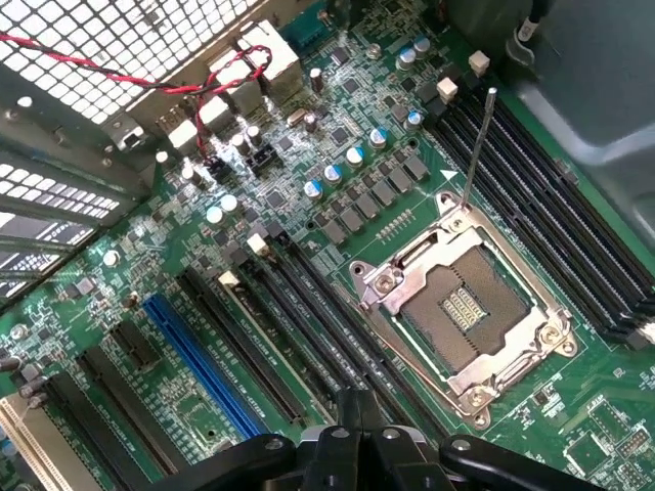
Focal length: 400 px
What is the direct line distance between the surface at (326, 417) and the bare processor socket seen at (466, 306) in cm? Digits only. -> 8.8
Would you say the bare processor socket seen at (466, 306) is behind the surface at (77, 127), depth-wise, from the camera's view? -> yes
What distance is the surface at (440, 143) from the camera at in cm? Digits only. -> 20.3
Where along the depth axis is the surface at (384, 199), counting from the camera in cm? Digits only. -> 19.7
Any idea how far the surface at (384, 199) is from the surface at (440, 143) in cm? Digits only. -> 4.2
Depth estimate for the surface at (40, 296), please. Measure in cm. Digits only. -> 20.3
Report the depth value at the surface at (30, 445). Measure in cm. Digits only. -> 18.4
Would you say the surface at (326, 417) is behind the surface at (598, 62), depth-wise, from the camera's view? -> yes
